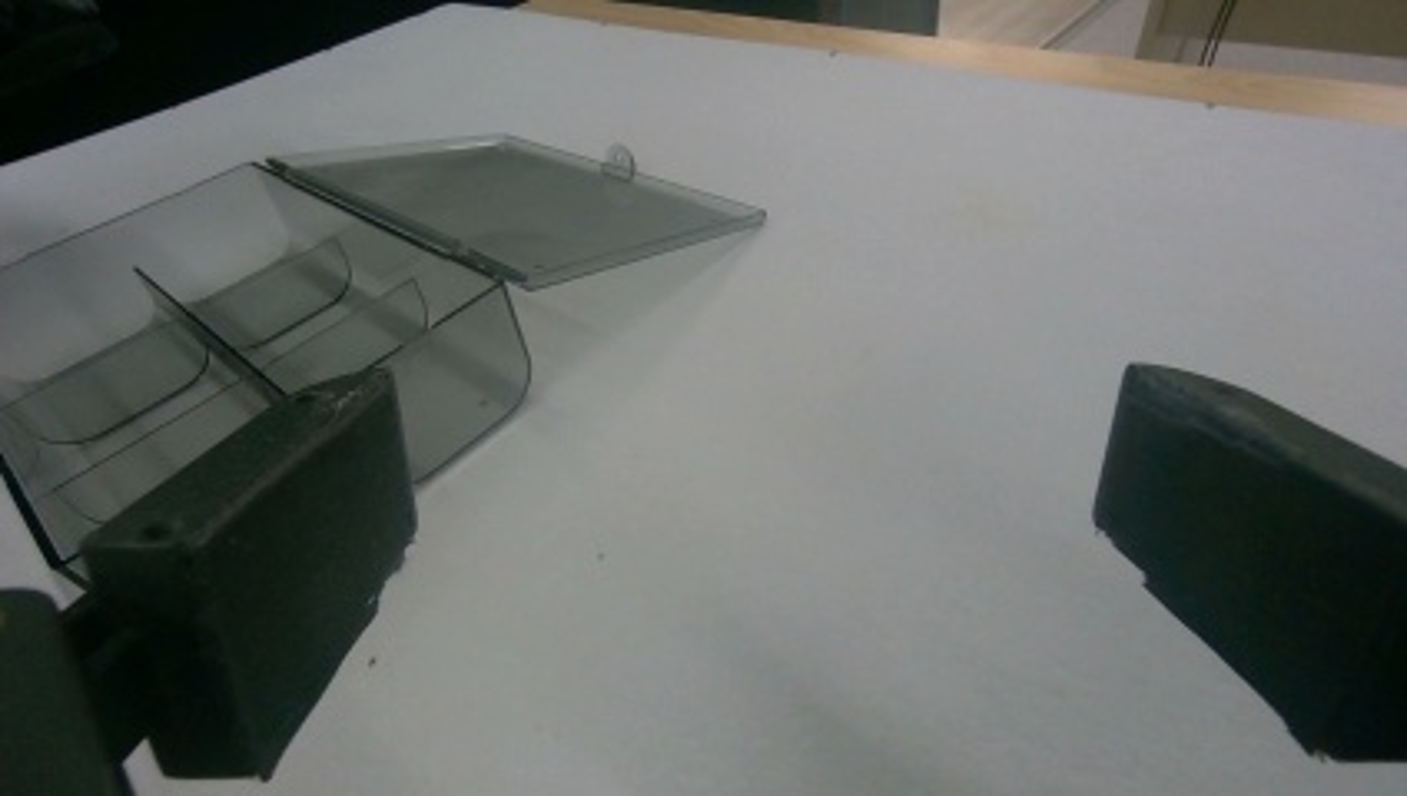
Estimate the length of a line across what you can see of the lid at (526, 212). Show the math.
True span ≈ 16.2 cm
Opposite edges: (320, 194), (737, 232)
Apparent span = sqrt((737 - 320)^2 + (232 - 194)^2) = 419 px
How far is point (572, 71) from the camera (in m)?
0.47
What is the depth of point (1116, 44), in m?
2.12
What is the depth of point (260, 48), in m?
0.63
